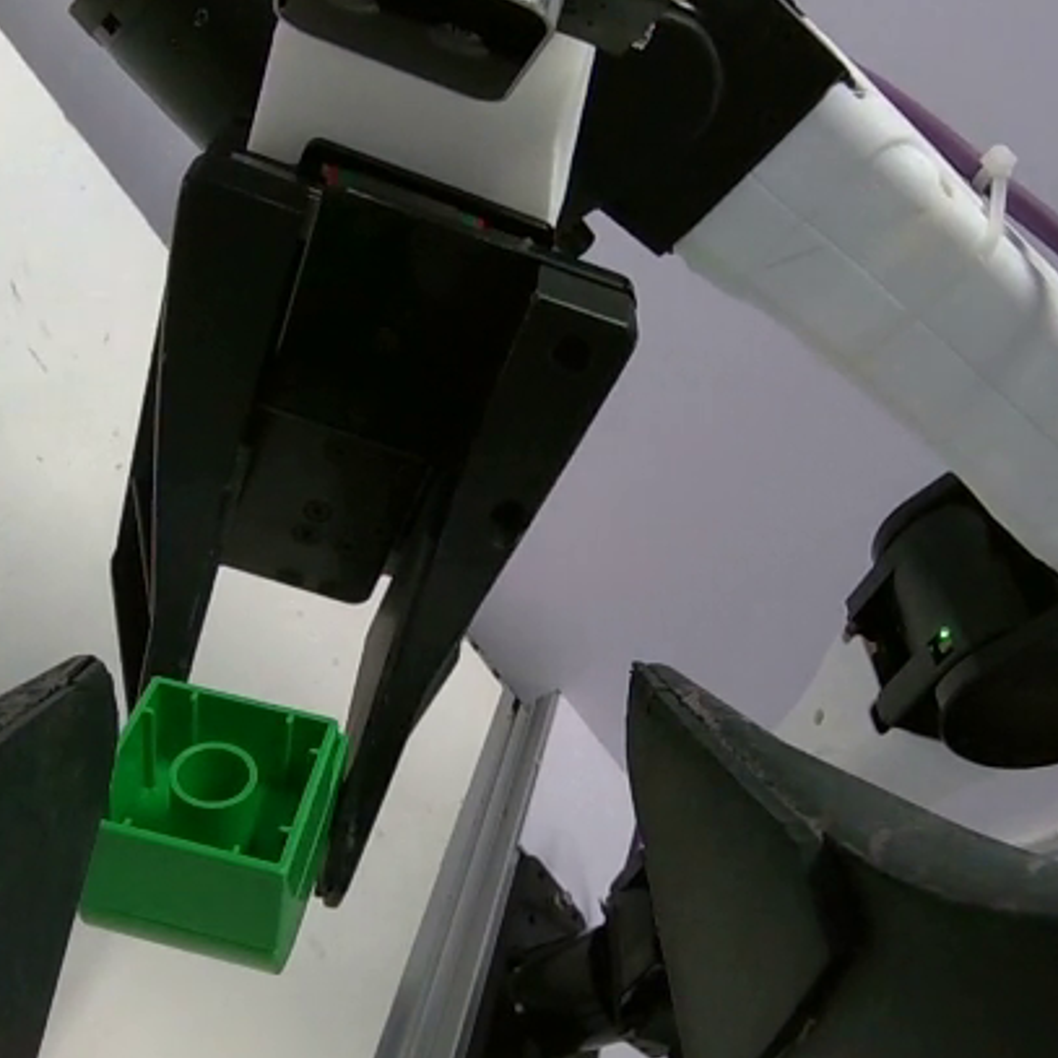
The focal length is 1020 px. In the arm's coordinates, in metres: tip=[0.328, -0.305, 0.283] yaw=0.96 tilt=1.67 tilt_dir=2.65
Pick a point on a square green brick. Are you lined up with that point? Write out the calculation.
Square green brick: at (222, 786)
Where the gripper would land if lowered straight down: (255, 747)
Gap right in the image ≈ 0.000 m
Gap up in the image ≈ -0.005 m
Image right, in the arm's axes = (cos(yaw), sin(yaw)) = (cos(0.96), sin(0.96)) = (0.574, 0.819)
Image up, in the arm's axes = (-sin(yaw), cos(yaw)) = (-0.819, 0.574)
Move = gap right × image right + gap up × image up = 0.000 × (0.574, 0.819) + (-0.005) × (-0.819, 0.574) = (0.004, -0.003) m
Goal = tip + move = (0.328, -0.305) + (0.004, -0.003) = (0.332, -0.308) m
Length of the move = √(0.004² + (-0.003)²) = 0.005 m
Lined up (within 0.02 m)? 0.005 < 0.02, so yes
